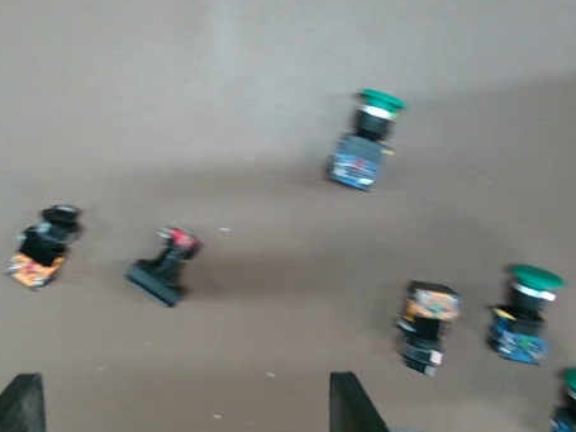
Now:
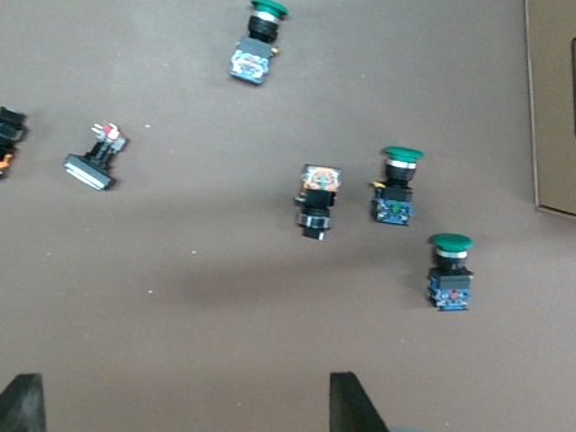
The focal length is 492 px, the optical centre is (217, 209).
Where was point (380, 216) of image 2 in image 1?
[504, 350]
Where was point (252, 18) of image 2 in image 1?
[360, 113]
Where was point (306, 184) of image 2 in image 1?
[415, 309]
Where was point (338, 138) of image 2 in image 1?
[453, 253]
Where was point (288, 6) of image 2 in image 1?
[403, 100]
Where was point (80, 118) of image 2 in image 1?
[145, 216]
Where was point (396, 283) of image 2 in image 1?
[512, 421]
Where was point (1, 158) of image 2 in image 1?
[50, 264]
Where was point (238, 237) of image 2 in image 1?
[325, 360]
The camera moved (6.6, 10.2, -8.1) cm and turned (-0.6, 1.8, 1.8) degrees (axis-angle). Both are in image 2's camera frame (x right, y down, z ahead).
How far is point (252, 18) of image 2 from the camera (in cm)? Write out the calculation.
Same point in image 1: (360, 113)
Lens distortion: small
Corrected for the turn = (360, 113) rotated by (0.6, -1.8, -1.8) degrees = (341, 104)
Shift in x = 341 - 252 = 89 px
Pixels from centre = 341 - 217 = 124 px
Depth = (focal length * move right - pixels from centre * move ahead) / shift = (492 * 6.6 - 124 * (-8.1)) / 89 = (3247.2 - (-1004.4)) / 89 = 4251.6 / 89 = 47.8 cm
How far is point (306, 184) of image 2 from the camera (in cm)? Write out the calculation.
Same point in image 1: (415, 309)
Lens distortion: small
Corrected for the turn = (415, 309) rotated by (0.6, -1.8, -1.8) degrees = (400, 297)
Shift in y = 297 - 184 = 113 px
Pixels from centre = 297 - 209 = 88 px
Depth = (focal length * move down - pixels from centre * move ahead) / shift = (492 * 10.2 - 88 * (-8.1)) / 113 = (5018.4 - (-712.8)) / 113 = 5731.2 / 113 = 50.7 cm
